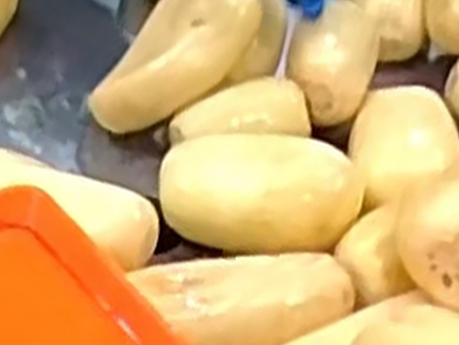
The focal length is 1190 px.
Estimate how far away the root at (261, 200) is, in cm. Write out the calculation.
Edge pixels: (157, 192), (364, 192)
Actual size ~ 13.1 cm
Size in the image = 364 - 157 = 207 px
Depth = focal length * actual size / size in the image = 1190 * 13.1 / 207 = 75.3 cm
